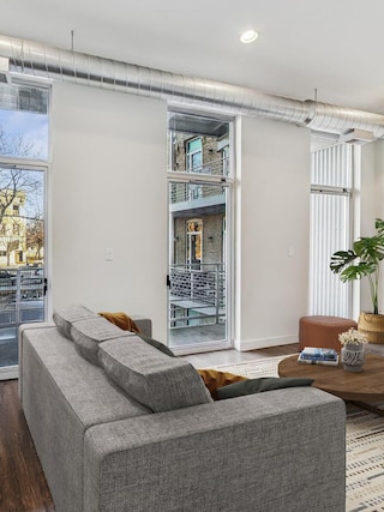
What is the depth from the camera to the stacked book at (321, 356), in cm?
317.0
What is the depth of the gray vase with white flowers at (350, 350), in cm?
296.5
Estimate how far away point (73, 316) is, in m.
2.648
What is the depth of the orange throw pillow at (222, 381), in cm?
186.2
